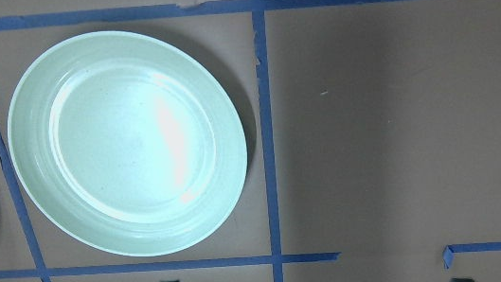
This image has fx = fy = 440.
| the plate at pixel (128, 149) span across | 196 mm |
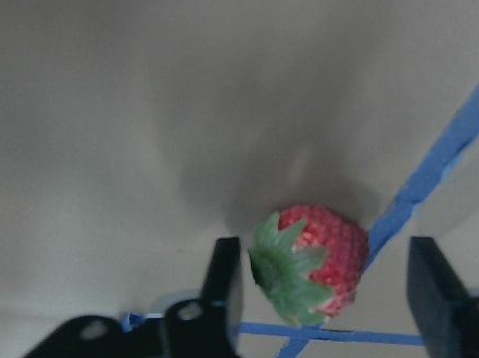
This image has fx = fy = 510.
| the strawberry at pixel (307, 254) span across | 29 mm |
